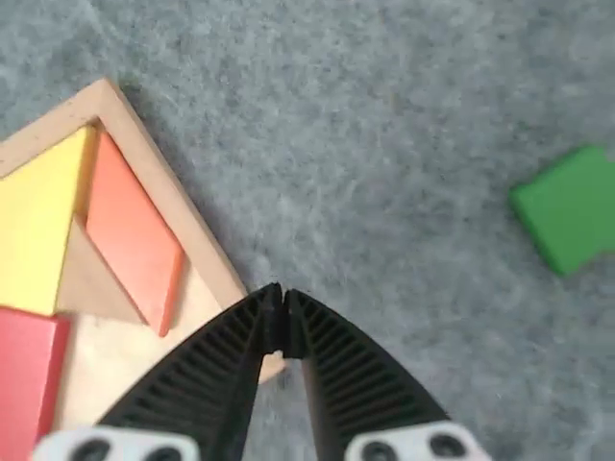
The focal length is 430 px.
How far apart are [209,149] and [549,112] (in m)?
0.133

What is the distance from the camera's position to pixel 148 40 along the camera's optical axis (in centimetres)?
16.5

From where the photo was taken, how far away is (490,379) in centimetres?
17.6

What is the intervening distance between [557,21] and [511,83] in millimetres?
29

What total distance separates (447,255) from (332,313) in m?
0.075

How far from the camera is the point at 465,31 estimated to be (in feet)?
0.547

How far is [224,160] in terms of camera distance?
6.65 inches

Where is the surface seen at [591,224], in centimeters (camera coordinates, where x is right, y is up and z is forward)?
(10.4, 0.3, 16.5)

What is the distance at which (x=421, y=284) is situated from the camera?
174mm

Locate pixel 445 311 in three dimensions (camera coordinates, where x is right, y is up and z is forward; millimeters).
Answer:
(52, -32, 174)

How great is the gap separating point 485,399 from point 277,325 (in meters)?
0.107

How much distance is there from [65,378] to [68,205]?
68 mm

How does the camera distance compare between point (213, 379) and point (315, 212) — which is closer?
point (213, 379)

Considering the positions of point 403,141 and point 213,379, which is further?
point 403,141

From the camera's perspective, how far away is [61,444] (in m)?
0.070

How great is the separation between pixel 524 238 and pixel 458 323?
0.042 m

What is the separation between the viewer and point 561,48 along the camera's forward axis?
6.61 inches

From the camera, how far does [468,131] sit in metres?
0.170

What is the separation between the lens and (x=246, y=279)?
17.2 cm

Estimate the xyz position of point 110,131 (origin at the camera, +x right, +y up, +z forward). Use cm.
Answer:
(-7.6, 3.7, 16.1)

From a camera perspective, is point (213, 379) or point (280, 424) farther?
point (280, 424)
